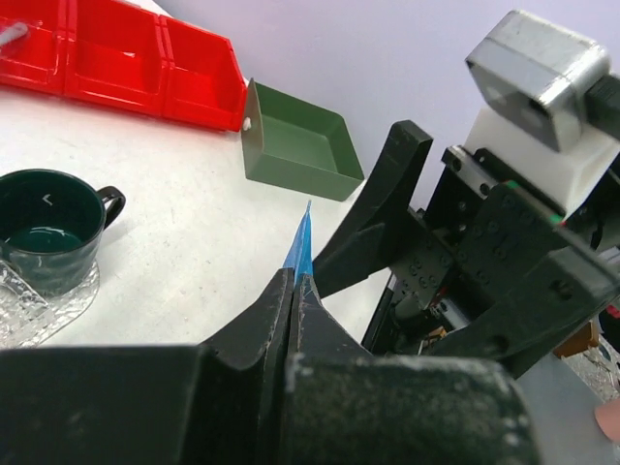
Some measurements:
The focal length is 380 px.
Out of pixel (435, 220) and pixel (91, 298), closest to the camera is pixel (435, 220).
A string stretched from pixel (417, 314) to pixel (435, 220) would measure 0.34 meters.
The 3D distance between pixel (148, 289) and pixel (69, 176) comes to 0.14 meters.
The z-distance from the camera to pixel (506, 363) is 0.16 meters.
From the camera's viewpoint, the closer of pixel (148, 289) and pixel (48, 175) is pixel (48, 175).
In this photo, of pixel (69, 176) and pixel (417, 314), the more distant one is pixel (417, 314).
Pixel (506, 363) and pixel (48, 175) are 0.37 meters apart.
